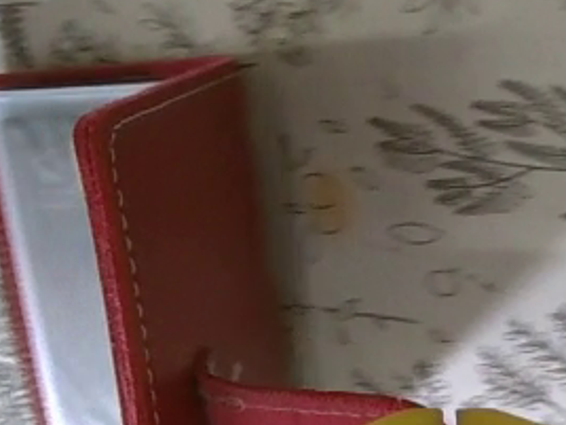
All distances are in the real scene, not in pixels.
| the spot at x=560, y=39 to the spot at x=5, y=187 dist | 0.139 meters |
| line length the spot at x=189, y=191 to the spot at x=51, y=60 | 0.076 meters |
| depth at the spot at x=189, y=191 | 0.151 meters |
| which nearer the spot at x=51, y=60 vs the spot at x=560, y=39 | the spot at x=560, y=39 |
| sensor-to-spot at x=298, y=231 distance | 0.179 meters |
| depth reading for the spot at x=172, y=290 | 0.143 meters |
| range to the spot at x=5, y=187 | 0.213 meters |
